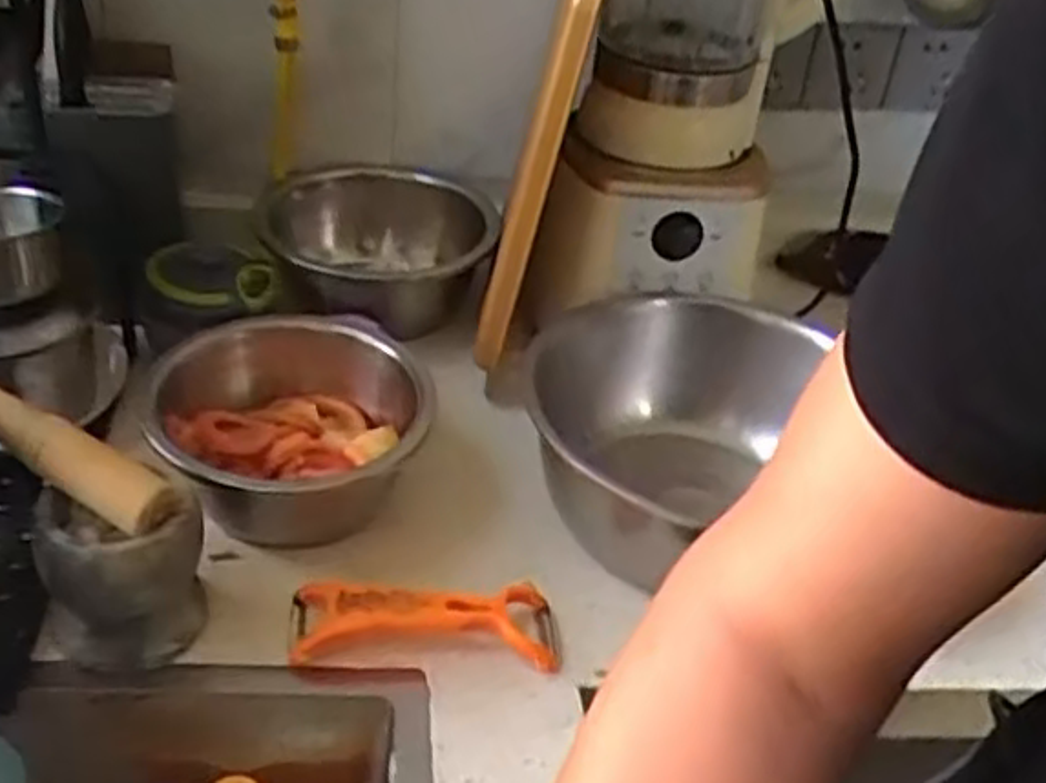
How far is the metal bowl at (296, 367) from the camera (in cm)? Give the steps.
Endpoints: (142, 417), (435, 417)
Real span: about 22.5 cm
Span in the image = 435 - 142 = 293 px
Focal length: about 1080 px
Depth = focal length * real span / span in the image = 1080 * 22.5 / 293 = 82.9 cm
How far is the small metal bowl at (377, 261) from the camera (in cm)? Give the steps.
Endpoints: (256, 227), (501, 227)
Real span: about 23.1 cm
Span in the image = 501 - 256 = 245 px
Depth = focal length * real span / span in the image = 1080 * 23.1 / 245 = 101.8 cm
